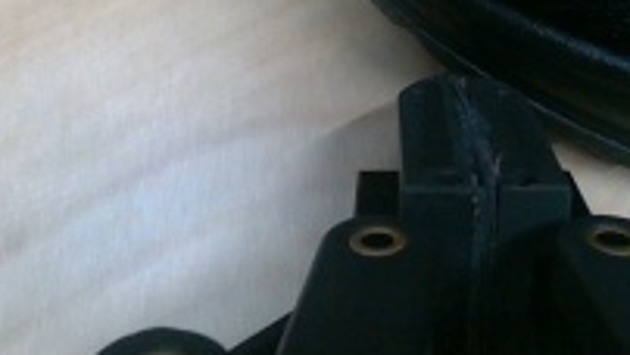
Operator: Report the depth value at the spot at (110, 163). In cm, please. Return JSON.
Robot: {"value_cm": 12.3}
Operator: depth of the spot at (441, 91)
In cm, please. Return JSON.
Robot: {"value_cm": 9.1}
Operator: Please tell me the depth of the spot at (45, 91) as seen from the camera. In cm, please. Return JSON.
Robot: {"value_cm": 12.9}
